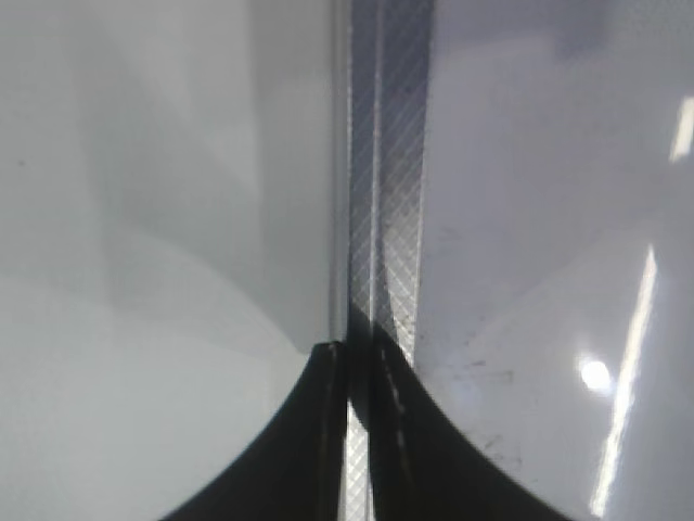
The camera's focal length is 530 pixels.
[request] Report the depth value at the point at (341, 221). In meters, please. Reply in plain English.
[reply] Close to 0.120m.
[request] Find the depth of the point at (65, 291). In meters, please. Reply in plain English.
[reply] 0.118m.
[request] Which sits further from the lens, the point at (418, 156) or the point at (329, 409)? Reply in plain English.
[reply] the point at (418, 156)
[request] Distance, the point at (170, 426) to the point at (329, 409) (meters)? Reply in plain English.
[reply] Around 0.066m, point to point.
[request] How far from the camera would you say the point at (692, 230) is (meters)? Reply in plain English.
[reply] I'd estimate 0.129m.
[request] The point at (386, 242) — depth (meters)? Reply in plain English.
[reply] The camera is 0.123m from the point at (386, 242).
[request] what's the real distance the point at (386, 242) to the point at (65, 291)
In meters, please. Reply in plain English.
[reply] Around 0.072m.
